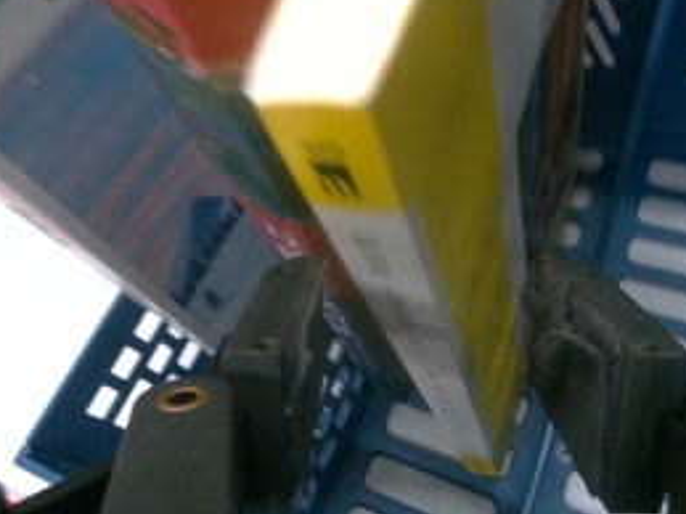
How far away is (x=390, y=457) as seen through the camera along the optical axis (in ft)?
0.84

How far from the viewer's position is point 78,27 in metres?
0.15

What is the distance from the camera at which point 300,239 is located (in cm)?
14.2

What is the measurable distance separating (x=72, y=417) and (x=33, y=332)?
0.485ft

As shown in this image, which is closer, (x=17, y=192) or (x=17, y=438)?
(x=17, y=192)

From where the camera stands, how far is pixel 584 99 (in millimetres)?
291

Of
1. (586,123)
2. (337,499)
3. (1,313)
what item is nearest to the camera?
(337,499)

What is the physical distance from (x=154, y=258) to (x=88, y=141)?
0.04 m

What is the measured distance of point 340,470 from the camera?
0.26 m

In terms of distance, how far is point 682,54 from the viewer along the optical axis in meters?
0.25

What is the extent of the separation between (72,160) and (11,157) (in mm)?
16

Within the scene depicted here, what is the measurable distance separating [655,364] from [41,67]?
147 millimetres

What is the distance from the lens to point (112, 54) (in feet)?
0.52

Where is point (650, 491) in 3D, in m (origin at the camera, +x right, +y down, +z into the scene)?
(0.040, 0.031, 0.072)

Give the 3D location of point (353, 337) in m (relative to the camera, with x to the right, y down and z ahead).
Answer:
(0.004, 0.028, 0.201)

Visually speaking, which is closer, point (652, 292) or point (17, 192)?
point (17, 192)

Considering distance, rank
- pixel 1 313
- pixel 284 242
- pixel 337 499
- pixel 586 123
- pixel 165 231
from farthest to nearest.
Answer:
pixel 1 313
pixel 586 123
pixel 337 499
pixel 165 231
pixel 284 242

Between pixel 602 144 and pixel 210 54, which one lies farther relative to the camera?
pixel 602 144

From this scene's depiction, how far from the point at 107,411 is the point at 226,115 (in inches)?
6.92

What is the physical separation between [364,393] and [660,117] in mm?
200

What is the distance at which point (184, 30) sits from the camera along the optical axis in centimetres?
9.0

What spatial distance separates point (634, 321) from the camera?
0.248 ft

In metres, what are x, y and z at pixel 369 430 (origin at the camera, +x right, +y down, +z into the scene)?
(0.013, 0.080, 0.264)
